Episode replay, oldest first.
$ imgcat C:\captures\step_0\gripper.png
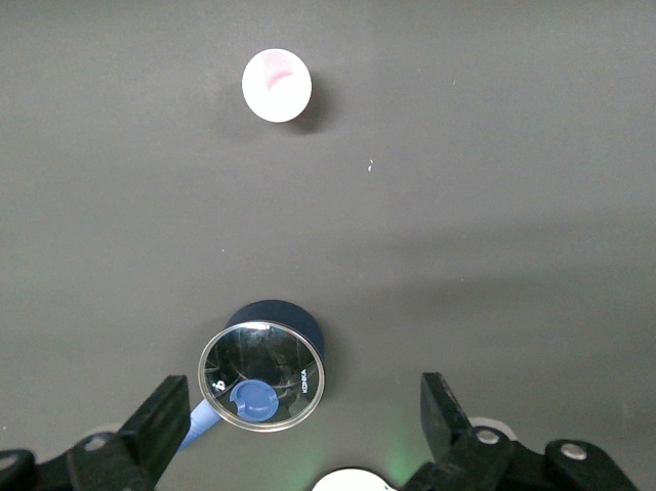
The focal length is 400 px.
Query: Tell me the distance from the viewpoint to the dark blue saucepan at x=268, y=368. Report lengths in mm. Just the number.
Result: 530
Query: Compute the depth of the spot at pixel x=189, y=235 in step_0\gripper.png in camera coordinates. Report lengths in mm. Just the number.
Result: 568
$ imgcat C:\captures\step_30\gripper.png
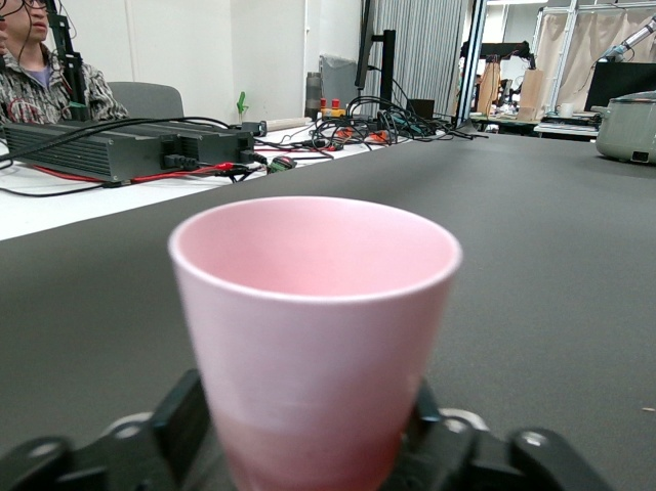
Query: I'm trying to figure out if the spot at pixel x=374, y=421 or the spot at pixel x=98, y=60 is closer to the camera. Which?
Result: spot at pixel x=374, y=421
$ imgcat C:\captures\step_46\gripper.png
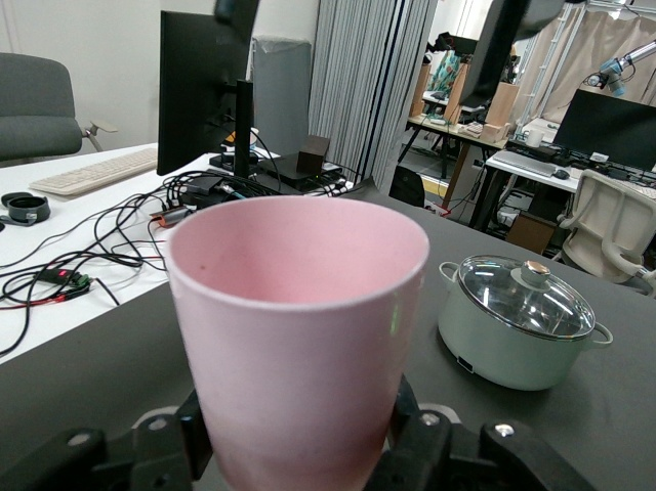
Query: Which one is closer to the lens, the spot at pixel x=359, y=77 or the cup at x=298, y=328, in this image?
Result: cup at x=298, y=328
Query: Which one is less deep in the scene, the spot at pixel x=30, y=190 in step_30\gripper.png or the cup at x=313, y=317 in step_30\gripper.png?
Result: cup at x=313, y=317 in step_30\gripper.png
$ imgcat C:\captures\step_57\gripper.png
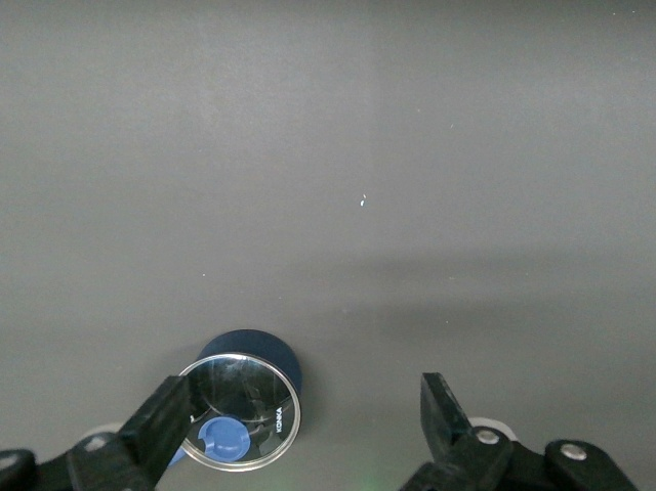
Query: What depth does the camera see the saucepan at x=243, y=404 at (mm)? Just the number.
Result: 503
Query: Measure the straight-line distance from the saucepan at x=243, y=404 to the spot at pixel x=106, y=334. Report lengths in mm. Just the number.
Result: 235
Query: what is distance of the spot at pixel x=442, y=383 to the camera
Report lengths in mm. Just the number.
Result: 139
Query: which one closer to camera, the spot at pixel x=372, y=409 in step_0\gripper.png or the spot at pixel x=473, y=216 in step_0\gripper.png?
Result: spot at pixel x=473, y=216 in step_0\gripper.png
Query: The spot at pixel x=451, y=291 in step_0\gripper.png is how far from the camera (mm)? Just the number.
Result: 581
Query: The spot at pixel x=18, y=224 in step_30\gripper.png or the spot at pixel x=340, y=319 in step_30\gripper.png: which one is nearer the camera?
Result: spot at pixel x=340, y=319 in step_30\gripper.png
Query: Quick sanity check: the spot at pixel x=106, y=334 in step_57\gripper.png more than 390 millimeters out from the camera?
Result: Yes
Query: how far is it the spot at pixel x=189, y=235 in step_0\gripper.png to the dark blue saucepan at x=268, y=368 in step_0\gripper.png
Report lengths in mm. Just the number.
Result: 221
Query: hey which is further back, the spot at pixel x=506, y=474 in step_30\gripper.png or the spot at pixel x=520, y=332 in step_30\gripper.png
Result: spot at pixel x=520, y=332 in step_30\gripper.png
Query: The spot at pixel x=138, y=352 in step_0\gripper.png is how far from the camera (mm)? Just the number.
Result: 625
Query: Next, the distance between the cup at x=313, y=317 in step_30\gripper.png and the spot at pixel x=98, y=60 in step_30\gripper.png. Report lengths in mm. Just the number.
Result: 2439
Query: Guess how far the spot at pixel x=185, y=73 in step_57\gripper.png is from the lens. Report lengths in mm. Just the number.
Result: 487
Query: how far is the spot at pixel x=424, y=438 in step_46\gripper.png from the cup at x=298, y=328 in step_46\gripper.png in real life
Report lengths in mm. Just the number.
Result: 54
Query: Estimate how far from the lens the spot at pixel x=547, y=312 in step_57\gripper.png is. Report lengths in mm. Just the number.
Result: 565
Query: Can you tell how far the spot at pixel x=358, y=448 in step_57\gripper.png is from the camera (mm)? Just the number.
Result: 617
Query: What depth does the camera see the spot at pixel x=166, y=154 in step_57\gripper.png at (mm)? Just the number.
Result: 510
